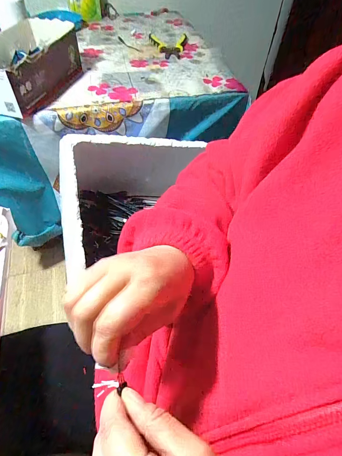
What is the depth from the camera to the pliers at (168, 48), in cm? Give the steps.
Edge pixels: (148, 38), (188, 38)
Real span across the line of sight ≈ 11.2 cm
Span in the image = 188 - 148 = 40 px
Focal length ≈ 280 px
Distance from the camera = focal length * real span / span in the image = 280 * 11.2 / 40 = 78.4 cm
